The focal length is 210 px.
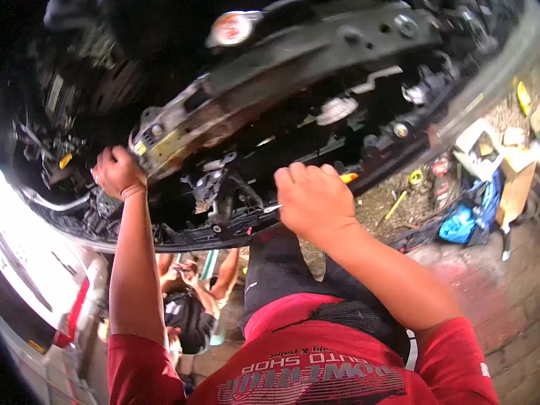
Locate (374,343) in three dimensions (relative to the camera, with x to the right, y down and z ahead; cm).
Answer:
(16.5, 23.7, 25.3)

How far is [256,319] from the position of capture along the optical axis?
0.47 meters

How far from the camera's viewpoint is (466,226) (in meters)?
0.95

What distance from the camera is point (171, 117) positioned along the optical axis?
0.26 metres

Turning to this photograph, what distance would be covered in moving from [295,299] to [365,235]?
0.879 ft

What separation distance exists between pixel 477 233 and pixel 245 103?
1.71 m

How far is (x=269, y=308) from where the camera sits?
1.561 ft

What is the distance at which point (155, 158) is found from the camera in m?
0.33

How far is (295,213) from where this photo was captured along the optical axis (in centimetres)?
29.1

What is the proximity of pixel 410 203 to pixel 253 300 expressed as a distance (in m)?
1.19

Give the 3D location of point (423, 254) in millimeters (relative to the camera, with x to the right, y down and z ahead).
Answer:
(1229, 425, 1298)

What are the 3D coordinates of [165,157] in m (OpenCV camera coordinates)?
(-0.186, -0.078, 0.329)

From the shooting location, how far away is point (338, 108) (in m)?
0.25

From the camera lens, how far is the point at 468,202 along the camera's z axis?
0.94 meters

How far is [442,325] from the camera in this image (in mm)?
184
